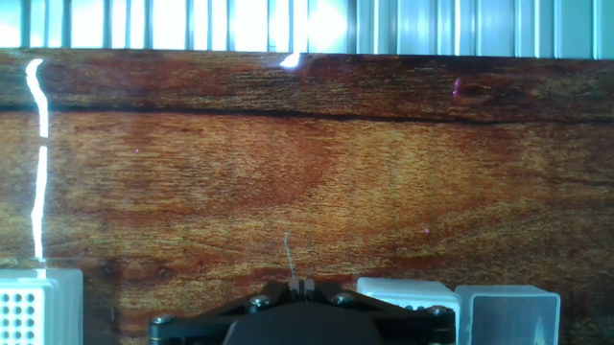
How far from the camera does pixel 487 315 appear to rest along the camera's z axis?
0.385 metres

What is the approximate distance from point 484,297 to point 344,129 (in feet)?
0.651

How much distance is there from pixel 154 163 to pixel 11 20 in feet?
0.652

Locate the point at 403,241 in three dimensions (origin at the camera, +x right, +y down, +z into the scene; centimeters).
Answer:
(9.2, 7.2, 42.8)

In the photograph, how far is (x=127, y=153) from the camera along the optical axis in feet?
1.391

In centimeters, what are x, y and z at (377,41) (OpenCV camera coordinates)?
(6.7, -12.6, 43.1)

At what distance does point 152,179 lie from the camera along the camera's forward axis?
424 millimetres

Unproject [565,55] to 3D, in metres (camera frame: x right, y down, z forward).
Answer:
(0.254, -0.113, 0.432)

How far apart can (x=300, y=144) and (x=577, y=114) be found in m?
0.275

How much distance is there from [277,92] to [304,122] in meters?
0.039

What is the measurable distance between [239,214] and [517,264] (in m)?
0.278

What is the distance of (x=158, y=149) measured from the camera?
0.424 meters

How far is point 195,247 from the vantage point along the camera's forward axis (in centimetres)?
42.5

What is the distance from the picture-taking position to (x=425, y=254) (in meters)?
0.428

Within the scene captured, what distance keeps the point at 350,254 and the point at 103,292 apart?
24.4cm

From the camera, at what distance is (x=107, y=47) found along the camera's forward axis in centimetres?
42.6

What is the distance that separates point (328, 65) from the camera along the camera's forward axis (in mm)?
427

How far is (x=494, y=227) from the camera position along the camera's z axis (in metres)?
0.429
